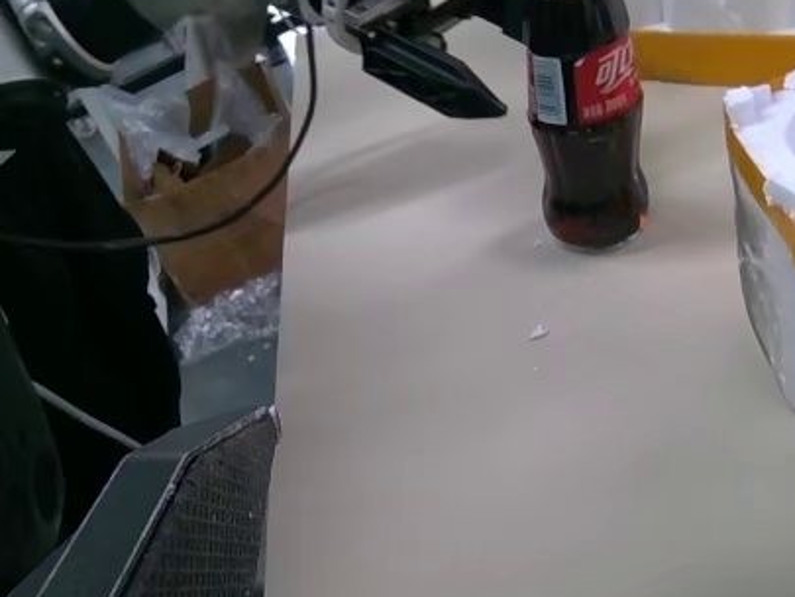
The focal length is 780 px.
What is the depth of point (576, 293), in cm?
38.7
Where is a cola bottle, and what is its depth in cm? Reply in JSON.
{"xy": [585, 97], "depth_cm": 35.2}
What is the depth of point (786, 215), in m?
0.25
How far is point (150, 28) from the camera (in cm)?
42.0
